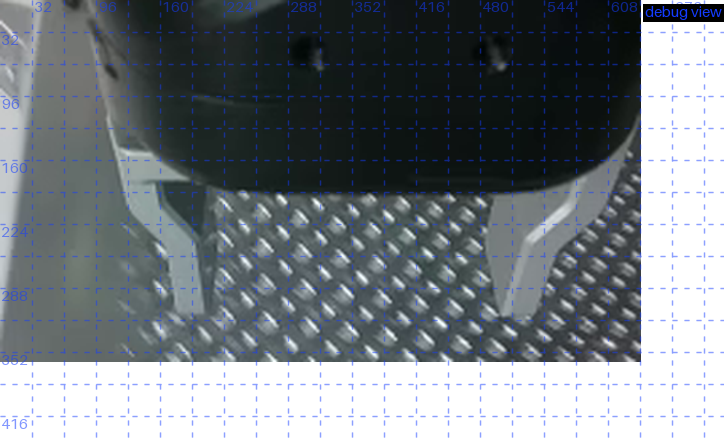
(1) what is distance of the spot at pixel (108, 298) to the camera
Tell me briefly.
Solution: Close to 344 millimeters.
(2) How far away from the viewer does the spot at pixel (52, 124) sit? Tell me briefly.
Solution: Around 385 millimeters.
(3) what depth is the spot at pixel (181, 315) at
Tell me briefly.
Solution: 351 millimeters.
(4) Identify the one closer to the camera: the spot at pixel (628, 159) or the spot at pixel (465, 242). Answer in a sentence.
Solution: The spot at pixel (465, 242) is nearer the lens.
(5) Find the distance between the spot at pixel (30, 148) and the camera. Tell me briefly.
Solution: 373 millimeters or so.
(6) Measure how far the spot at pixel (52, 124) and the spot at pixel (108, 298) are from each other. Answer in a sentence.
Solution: I'd say 94 millimeters.
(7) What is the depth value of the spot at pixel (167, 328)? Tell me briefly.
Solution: Estimated at 346 millimeters.
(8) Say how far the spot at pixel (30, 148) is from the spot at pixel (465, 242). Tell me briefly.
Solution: About 226 millimeters apart.
